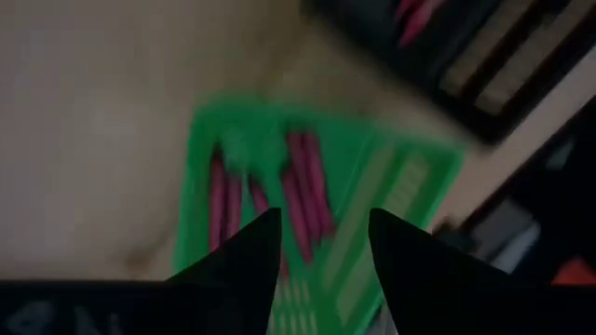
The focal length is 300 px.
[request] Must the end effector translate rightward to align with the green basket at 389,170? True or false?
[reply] true
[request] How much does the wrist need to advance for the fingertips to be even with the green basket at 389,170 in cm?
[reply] I'd say 5.9 centimeters.
